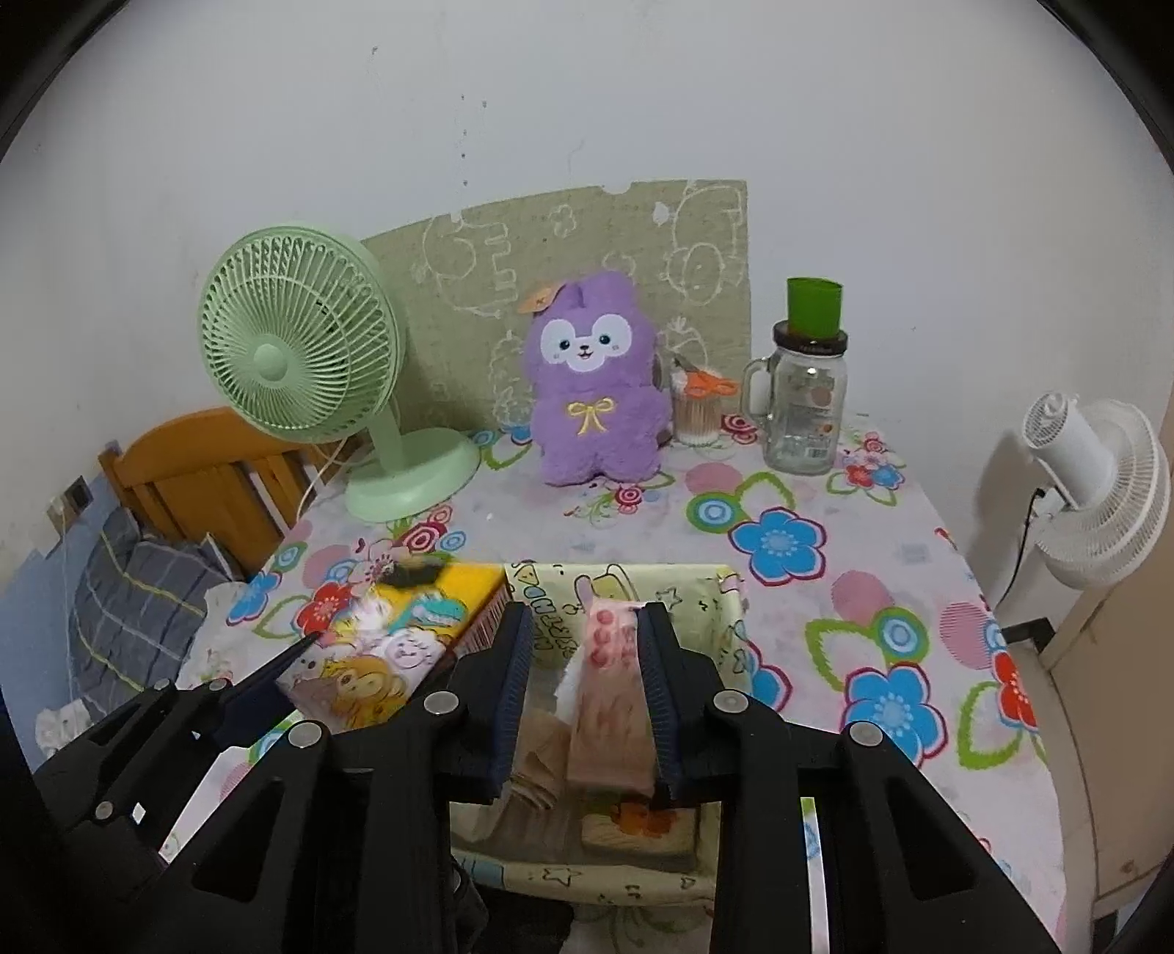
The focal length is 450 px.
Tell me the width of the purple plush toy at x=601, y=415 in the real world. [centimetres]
11.9 cm.
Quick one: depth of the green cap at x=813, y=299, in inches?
12.9 in.
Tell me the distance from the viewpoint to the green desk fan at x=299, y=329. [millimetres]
290 mm.
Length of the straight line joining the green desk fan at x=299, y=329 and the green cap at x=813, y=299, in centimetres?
42.9 cm.
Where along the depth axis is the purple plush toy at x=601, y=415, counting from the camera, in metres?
0.422 m.
